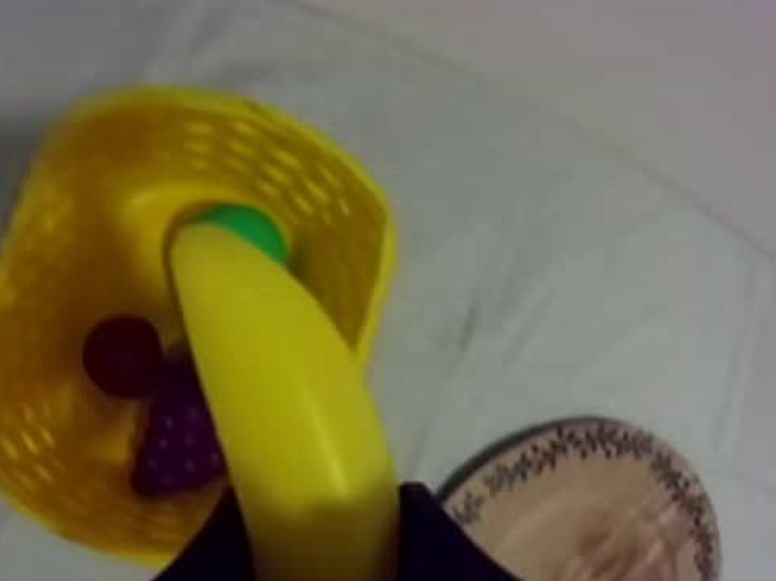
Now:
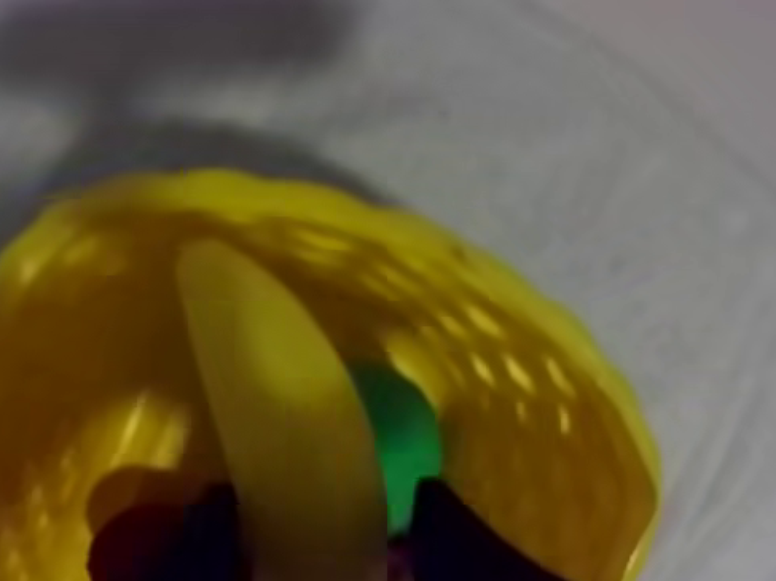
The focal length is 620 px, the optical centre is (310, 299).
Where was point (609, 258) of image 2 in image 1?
[410, 148]
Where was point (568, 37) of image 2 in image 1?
[360, 18]
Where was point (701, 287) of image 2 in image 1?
[487, 161]
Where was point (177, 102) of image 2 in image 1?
[123, 89]
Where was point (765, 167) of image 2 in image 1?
[518, 74]
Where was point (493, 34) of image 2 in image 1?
[311, 25]
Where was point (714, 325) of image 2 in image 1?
[504, 185]
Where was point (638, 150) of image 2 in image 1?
[420, 80]
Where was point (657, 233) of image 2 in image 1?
[443, 129]
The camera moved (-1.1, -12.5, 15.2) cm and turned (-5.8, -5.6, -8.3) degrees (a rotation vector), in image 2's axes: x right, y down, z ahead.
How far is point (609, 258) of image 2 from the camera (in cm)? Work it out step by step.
Same point in image 1: (410, 148)
Lens distortion: too large to triangulate
Depth: about 28.2 cm
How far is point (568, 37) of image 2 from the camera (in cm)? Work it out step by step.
Same point in image 1: (360, 18)
Lens distortion: too large to triangulate
Depth: about 26.6 cm
